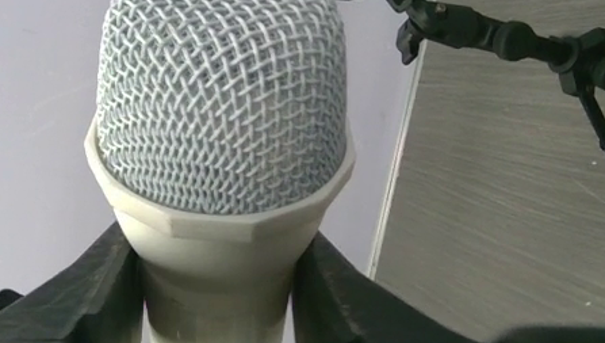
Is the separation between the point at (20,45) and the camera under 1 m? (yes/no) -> Yes
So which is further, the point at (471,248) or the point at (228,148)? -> The point at (471,248)
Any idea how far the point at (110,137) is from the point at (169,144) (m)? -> 0.012 m
